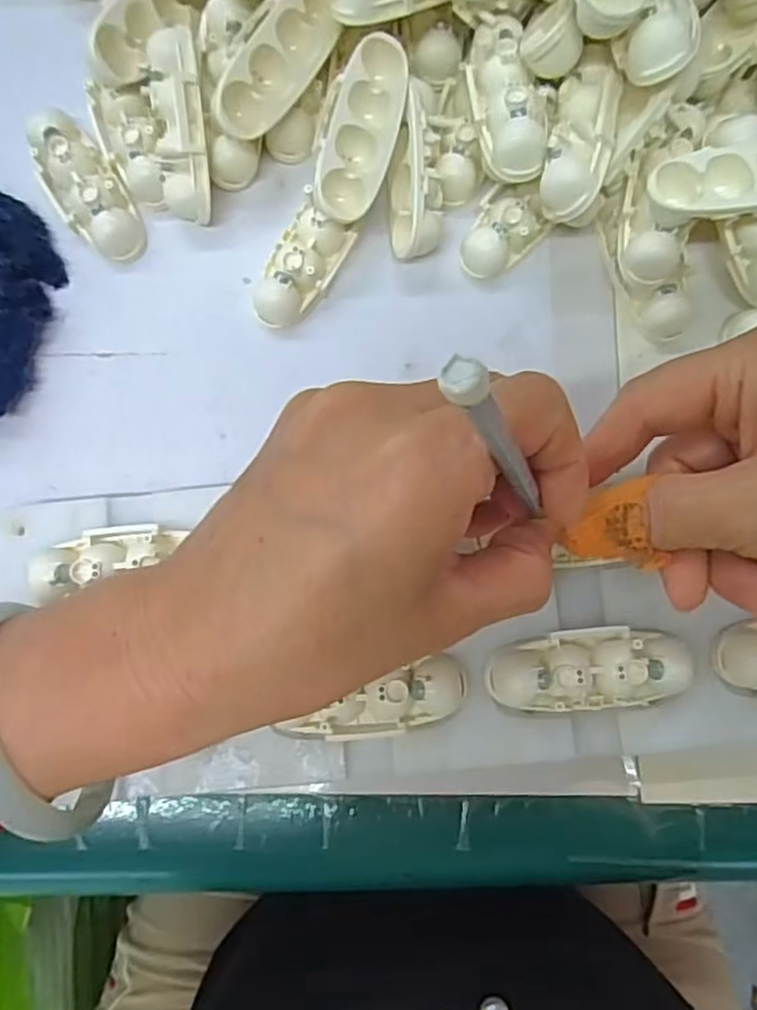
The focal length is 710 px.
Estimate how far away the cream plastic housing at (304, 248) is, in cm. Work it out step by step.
Opposite edges: (326, 218), (269, 328)
Physical span ~ 4.5 cm
Span in the image = sqrt((326 - 269)**2 + (328 - 218)**2) = 124 px
Distance = focal length * physical span / span in the image = 710 * 4.5 / 124 = 25.8 cm
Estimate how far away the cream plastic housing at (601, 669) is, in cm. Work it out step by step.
Opposite edges: (485, 677), (693, 662)
Physical span ~ 6.6 cm
Span in the image = sqrt((693 - 485)**2 + (677 - 662)**2) = 209 px
Distance = focal length * physical span / span in the image = 710 * 6.6 / 209 = 22.4 cm
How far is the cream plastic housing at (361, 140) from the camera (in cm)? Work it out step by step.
Opposite edges: (390, 35), (337, 222)
Physical span ~ 6.9 cm
Span in the image = sqrt((390 - 337)**2 + (222 - 35)**2) = 194 px
Distance = focal length * physical span / span in the image = 710 * 6.9 / 194 = 25.3 cm
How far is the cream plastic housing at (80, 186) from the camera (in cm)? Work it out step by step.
Opposite edges: (34, 116), (133, 262)
Physical span ~ 6.6 cm
Span in the image = sqrt((133 - 34)**2 + (262 - 116)**2) = 176 px
Distance = focal length * physical span / span in the image = 710 * 6.6 / 176 = 26.6 cm
